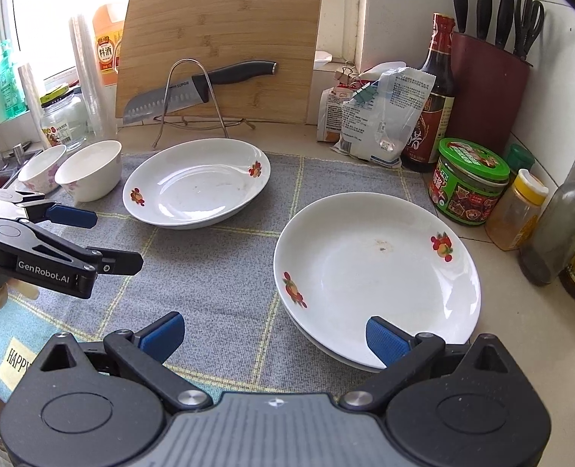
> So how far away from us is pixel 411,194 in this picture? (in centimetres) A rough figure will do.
34 cm
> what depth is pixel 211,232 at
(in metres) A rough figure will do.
0.28 m
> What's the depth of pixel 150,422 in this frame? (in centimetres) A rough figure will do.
4 cm
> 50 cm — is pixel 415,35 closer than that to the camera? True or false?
true
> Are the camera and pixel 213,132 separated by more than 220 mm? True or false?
true
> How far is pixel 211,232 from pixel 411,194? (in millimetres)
252 mm
